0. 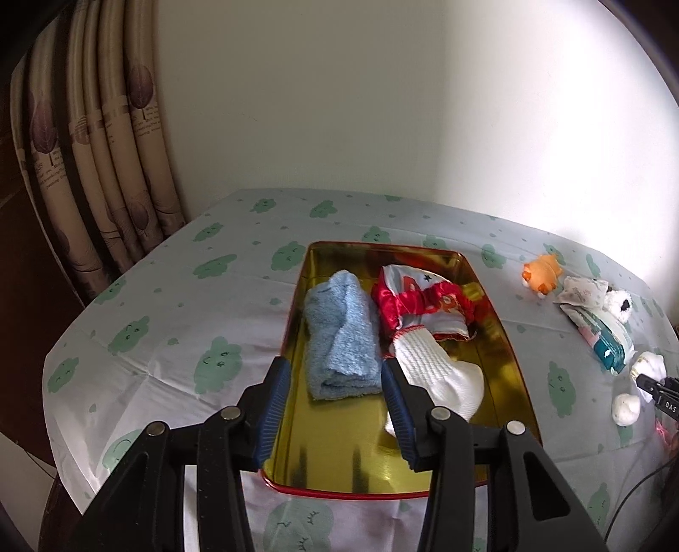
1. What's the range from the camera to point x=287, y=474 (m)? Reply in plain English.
Roughly 0.144 metres.
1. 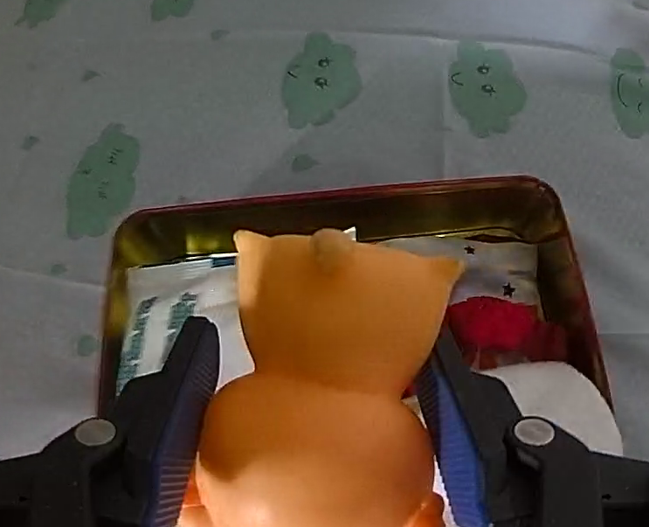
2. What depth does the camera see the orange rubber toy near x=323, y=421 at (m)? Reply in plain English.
I'd estimate 0.090 metres.
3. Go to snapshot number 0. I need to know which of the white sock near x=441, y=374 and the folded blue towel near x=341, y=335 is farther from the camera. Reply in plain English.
the folded blue towel
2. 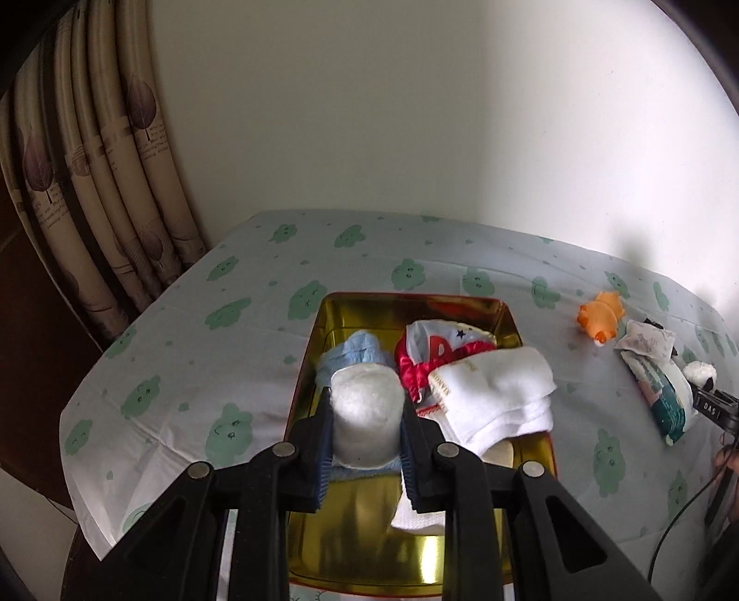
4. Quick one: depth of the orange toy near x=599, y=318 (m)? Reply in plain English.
The depth is 0.238 metres.
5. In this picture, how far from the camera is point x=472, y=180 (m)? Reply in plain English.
Depth: 0.395 metres.
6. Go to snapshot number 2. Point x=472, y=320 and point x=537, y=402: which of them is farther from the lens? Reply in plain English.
Point x=472, y=320.
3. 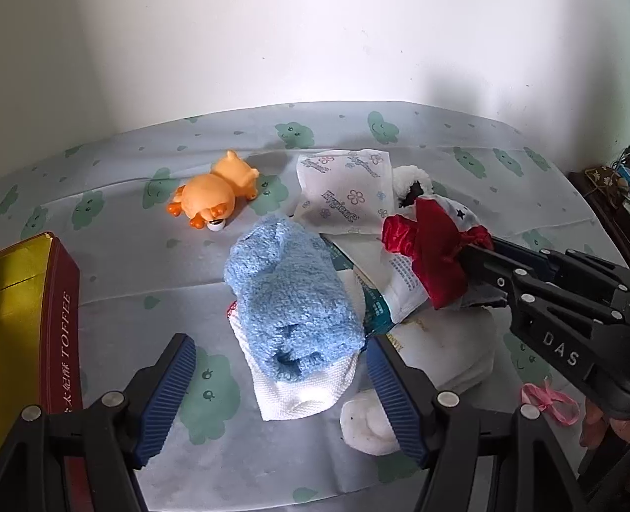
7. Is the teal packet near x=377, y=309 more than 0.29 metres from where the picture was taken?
No.
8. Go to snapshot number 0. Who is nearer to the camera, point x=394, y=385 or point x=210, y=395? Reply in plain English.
Point x=394, y=385, it seems.
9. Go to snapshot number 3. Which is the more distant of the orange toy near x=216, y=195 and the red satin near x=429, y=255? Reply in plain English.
The orange toy is further away.
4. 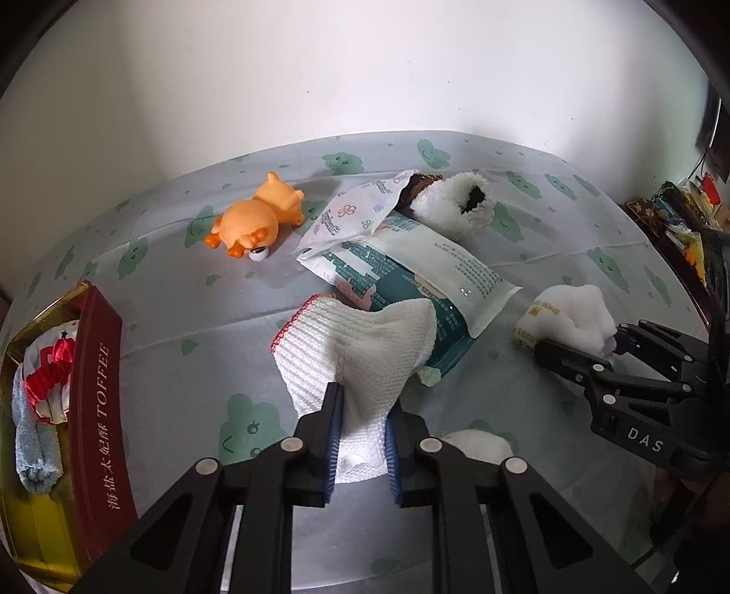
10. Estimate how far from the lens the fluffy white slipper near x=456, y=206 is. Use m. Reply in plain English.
Somewhere near 0.191 metres.
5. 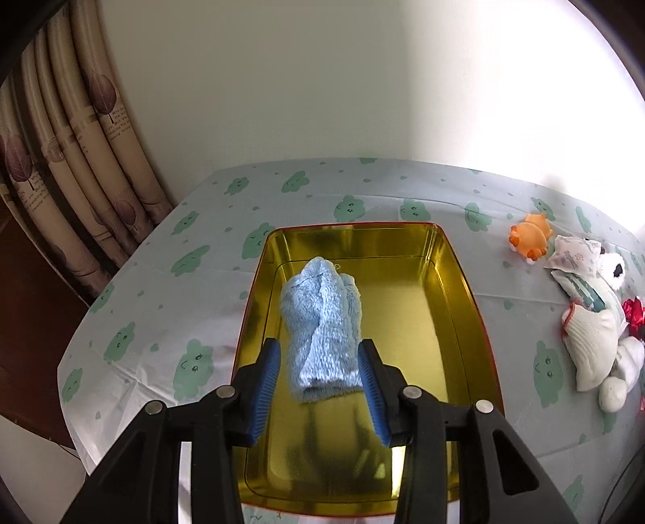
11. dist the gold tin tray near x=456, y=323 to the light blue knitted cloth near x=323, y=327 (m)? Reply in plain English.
My estimate is 0.121 metres.
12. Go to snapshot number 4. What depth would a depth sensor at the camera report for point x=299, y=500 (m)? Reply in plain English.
0.064 metres or so.
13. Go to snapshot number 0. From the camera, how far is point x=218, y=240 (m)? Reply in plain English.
0.389 metres from the camera.
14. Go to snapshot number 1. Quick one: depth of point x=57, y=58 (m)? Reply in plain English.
Close to 0.310 metres.
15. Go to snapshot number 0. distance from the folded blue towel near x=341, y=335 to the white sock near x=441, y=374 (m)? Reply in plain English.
~0.080 metres
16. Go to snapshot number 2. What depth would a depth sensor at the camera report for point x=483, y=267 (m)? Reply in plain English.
Depth: 0.366 metres.
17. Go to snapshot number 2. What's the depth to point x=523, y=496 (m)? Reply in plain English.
Point x=523, y=496 sits about 0.053 metres away.
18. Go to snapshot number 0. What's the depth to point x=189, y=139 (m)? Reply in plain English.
The camera is 0.527 metres from point x=189, y=139.
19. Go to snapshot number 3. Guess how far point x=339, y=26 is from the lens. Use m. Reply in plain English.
Looks like 0.328 metres.
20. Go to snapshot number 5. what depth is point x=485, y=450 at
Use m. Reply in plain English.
Estimated at 0.044 metres.
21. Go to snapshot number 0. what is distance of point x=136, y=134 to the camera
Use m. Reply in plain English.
Roughly 0.447 metres.
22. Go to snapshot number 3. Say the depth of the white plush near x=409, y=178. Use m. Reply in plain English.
Approximately 0.250 metres.
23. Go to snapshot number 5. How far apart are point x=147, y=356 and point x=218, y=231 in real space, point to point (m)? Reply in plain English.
Around 0.213 metres.
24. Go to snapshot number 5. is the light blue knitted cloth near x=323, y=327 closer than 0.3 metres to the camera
Yes.
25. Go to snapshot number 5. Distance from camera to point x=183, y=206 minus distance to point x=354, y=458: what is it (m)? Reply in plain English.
Around 0.292 metres deeper.
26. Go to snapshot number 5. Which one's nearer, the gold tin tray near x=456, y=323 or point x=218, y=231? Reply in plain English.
I'd say the gold tin tray near x=456, y=323.
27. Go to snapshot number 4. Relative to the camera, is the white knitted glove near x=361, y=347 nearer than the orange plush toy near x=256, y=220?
Yes.
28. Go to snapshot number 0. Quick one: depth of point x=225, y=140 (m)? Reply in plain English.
I'd say 0.510 metres.
